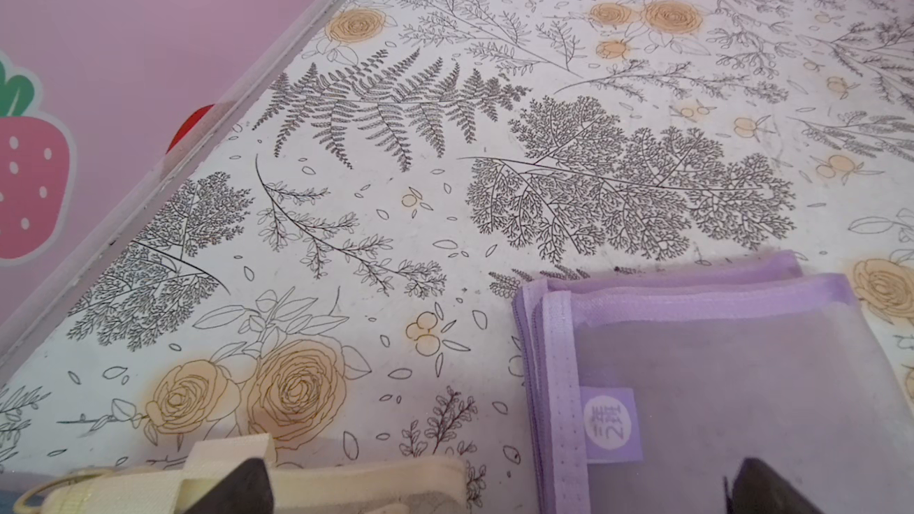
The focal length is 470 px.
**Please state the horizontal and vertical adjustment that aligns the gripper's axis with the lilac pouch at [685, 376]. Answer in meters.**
right 0.064 m and down 0.039 m

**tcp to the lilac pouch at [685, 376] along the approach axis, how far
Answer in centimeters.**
6.4 cm

